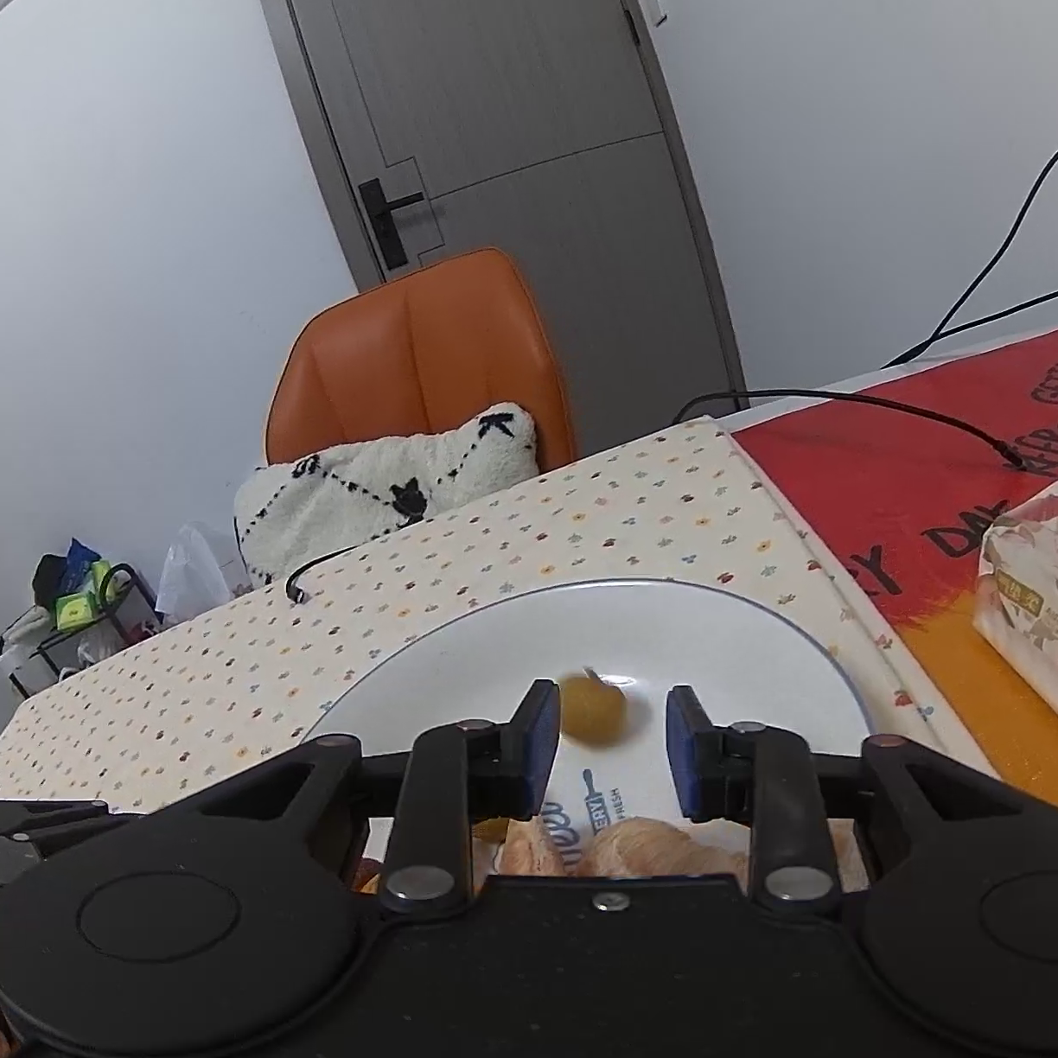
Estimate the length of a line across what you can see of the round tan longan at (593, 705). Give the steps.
Real size: about 2.9 cm
Opposite edges: (592, 670), (596, 746)
Size in pixels = sqrt((596 - 592)^2 + (746 - 670)^2) = 76 px
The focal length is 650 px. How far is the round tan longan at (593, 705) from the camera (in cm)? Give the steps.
Distance from the camera = focal length * real size / size in pixels = 650 * 2.9 / 76 = 24.8 cm
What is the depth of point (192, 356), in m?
1.406
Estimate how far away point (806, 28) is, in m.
0.763
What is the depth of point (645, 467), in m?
0.433
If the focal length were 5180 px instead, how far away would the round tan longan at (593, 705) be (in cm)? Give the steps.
Distance from the camera = focal length * real size / size in pixels = 5180 * 2.9 / 76 = 197.7 cm
